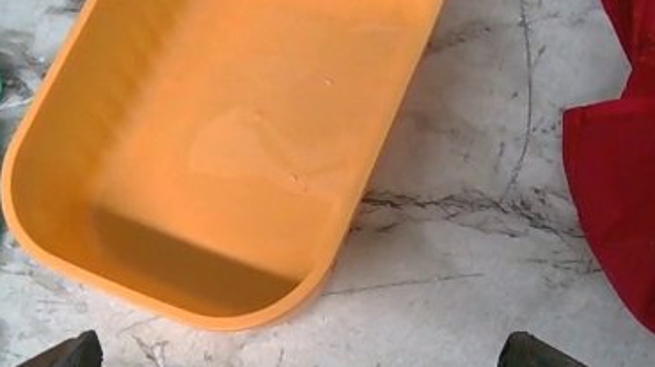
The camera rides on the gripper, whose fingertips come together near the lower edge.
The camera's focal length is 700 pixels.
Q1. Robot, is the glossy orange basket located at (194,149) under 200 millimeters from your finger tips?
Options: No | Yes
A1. No

